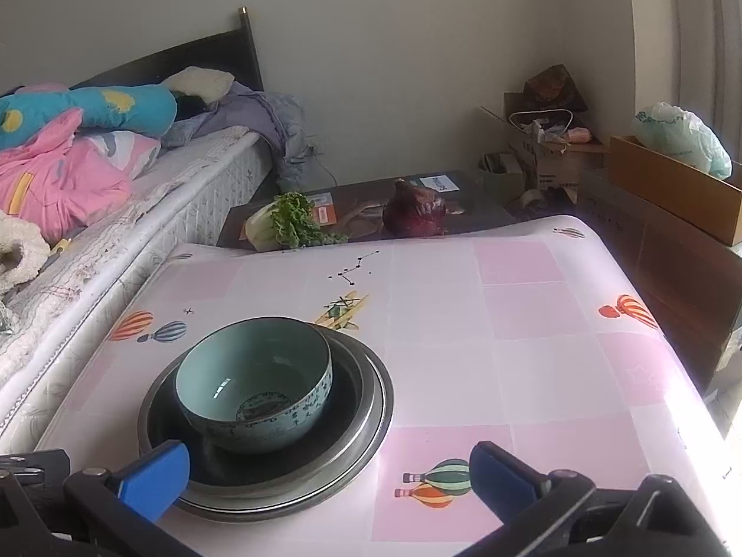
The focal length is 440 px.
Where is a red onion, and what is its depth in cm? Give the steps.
Pixel: (414, 212)
Opposite edges: (387, 203), (442, 222)
Span in the image = √((442 - 387)² + (222 - 203)²) = 58 px
True span ≈ 8.9 cm
Distance from the camera = focal length · true span / span in the image = 440 · 8.9 / 58 = 67.5 cm
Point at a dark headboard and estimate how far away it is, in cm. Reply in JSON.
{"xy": [231, 52], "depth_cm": 152.9}
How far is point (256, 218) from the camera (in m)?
0.698
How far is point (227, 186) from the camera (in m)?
1.239
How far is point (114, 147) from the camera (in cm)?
96.4
